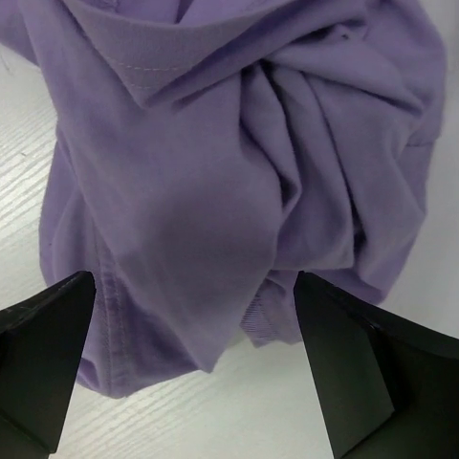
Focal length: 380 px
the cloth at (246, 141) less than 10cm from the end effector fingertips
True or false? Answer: true
